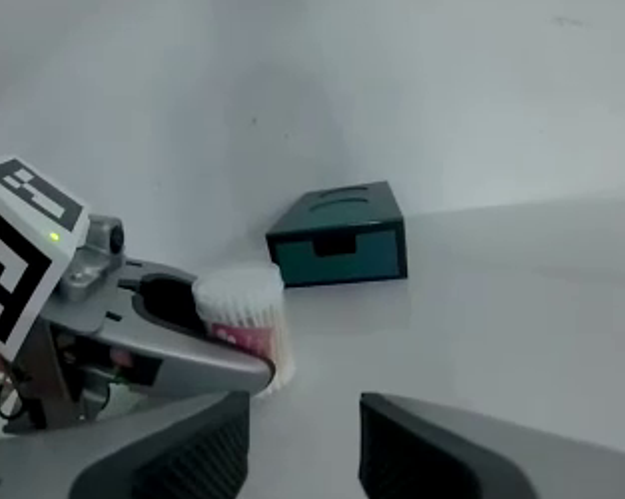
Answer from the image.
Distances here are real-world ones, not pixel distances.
| distance the spot at pixel (130, 132) to the spot at pixel (518, 326) | 0.727 m |
| farthest of the spot at pixel (442, 304) and the spot at pixel (344, 210) | the spot at pixel (344, 210) |
| more distant: the spot at pixel (102, 240) or the spot at pixel (130, 132) | the spot at pixel (130, 132) |
| the spot at pixel (344, 90) depth value | 0.472 m |
| distance camera to the spot at pixel (456, 24) | 0.400 m |
| the spot at pixel (518, 326) depth from viewpoint | 0.215 m |
